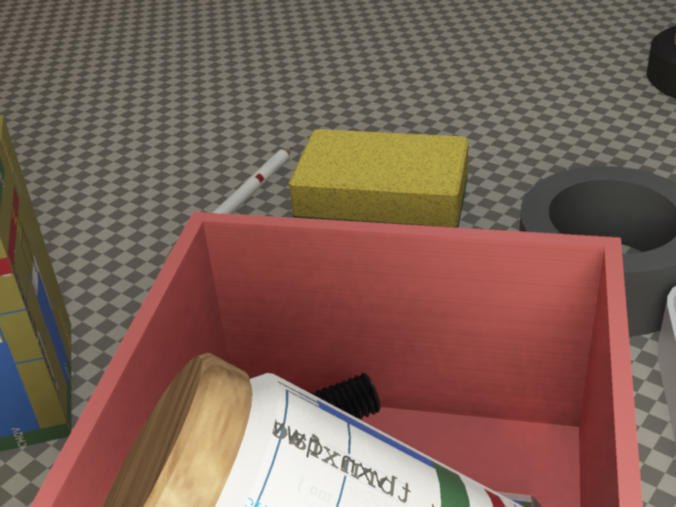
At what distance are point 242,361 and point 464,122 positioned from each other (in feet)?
1.091

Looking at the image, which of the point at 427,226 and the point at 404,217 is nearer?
the point at 427,226

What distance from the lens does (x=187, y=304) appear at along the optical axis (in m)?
0.422

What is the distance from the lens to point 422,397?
1.573 ft

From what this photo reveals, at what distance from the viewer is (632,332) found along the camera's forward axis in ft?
1.717

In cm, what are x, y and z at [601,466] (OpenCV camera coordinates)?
(10.2, 8.3, 35.3)

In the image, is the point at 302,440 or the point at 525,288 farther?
the point at 525,288

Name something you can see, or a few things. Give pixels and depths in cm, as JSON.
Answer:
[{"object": "pen", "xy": [254, 182], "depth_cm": 66.6}, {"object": "sponge", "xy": [381, 178], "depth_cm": 61.1}]

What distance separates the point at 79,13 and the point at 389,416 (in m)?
0.670

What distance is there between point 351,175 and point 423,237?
0.208m

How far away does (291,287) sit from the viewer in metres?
0.450

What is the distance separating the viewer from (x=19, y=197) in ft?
1.553

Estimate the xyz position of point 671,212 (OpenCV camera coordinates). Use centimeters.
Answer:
(20.1, -2.5, 54.9)

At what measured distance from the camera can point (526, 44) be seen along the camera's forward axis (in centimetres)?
84.2

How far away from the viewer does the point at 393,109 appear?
75.9cm

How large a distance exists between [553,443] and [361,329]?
0.114m

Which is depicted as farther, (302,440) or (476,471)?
(476,471)

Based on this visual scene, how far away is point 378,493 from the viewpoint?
0.743 feet
